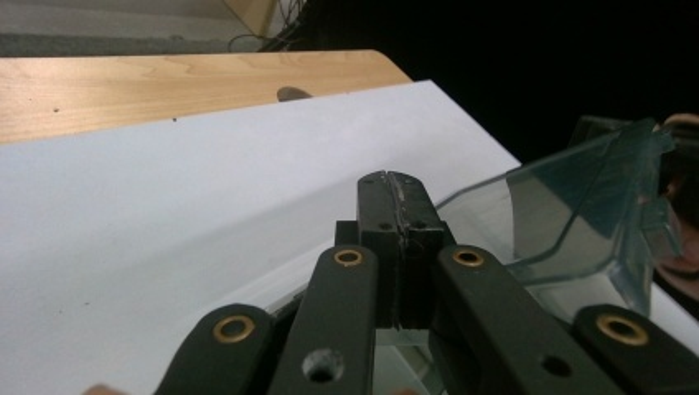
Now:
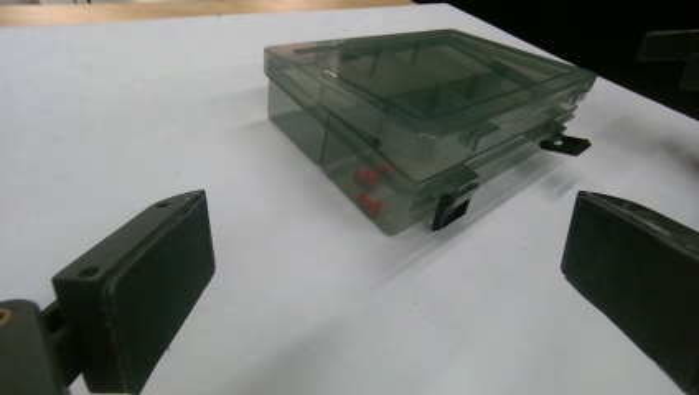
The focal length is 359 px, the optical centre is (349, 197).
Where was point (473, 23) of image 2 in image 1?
[461, 121]
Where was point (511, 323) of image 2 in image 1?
out of view
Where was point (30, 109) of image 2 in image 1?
out of view
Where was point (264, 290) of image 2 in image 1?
out of view
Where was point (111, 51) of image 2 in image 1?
out of view
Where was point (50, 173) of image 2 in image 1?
out of view
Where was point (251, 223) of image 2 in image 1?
out of view
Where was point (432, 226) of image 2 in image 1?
out of view
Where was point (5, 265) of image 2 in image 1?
out of view
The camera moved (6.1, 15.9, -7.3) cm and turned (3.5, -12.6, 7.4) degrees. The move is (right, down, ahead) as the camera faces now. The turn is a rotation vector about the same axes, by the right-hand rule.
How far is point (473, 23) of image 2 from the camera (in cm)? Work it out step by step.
Same point in image 1: (461, 121)
Lens distortion: small
Without the rotation = (461, 121) rotated by (-3.5, 12.6, -7.4) degrees = (542, 117)
Parallax in y = 117 - 23 = 94 px
Pixels from centre = 117 - 197 = -80 px
Depth = (focal length * move down - pixels from centre * move ahead) / parallax = (359 * 15.9 - (-80) * (-7.3)) / 94 = (5708.1 - 584) / 94 = 5124.1 / 94 = 54.5 cm
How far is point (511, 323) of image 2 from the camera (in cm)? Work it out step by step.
Same point in image 1: out of view, so can't triangulate
Estimated depth: about 17.3 cm
